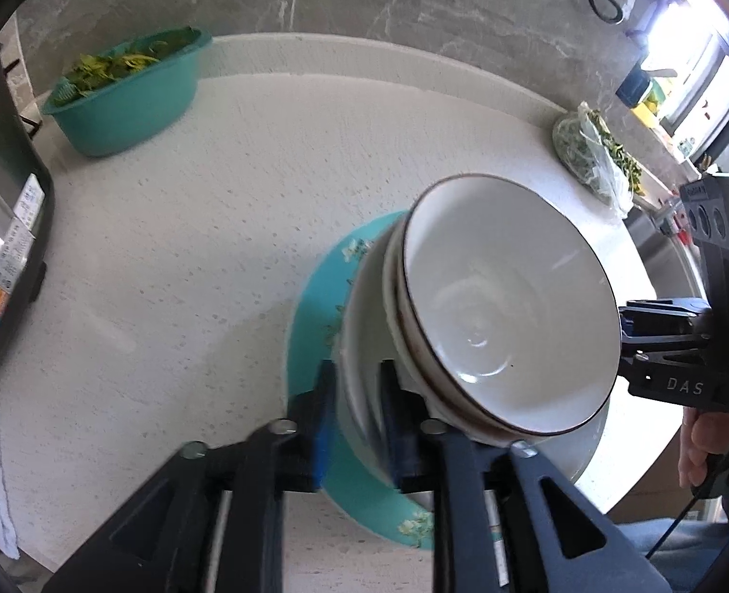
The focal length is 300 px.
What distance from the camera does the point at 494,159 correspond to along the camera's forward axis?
35.9 cm

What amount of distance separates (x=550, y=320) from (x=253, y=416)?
19.1 centimetres

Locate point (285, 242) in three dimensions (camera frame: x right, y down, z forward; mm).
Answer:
(-63, -43, 232)

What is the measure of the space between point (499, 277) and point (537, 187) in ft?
1.008

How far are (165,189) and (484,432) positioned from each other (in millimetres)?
312

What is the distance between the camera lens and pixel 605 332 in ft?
0.389

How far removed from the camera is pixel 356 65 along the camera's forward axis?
1.193ft

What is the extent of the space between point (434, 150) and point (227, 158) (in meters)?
0.238

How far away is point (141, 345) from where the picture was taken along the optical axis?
173 mm

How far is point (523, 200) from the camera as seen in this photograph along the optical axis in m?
0.138

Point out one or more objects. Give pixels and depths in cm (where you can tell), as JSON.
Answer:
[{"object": "white plate", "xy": [361, 323], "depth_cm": 11.1}, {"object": "teal floral plate", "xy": [313, 295]}]

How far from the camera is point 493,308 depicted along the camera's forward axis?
15.6 cm

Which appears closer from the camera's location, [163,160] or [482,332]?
[482,332]

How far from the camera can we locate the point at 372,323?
11.1 centimetres

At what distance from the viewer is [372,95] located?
354 millimetres

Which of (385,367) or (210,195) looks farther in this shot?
(210,195)

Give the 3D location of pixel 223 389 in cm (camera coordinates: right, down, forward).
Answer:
(-9.4, 6.2, 17.7)

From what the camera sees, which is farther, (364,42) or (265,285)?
(364,42)
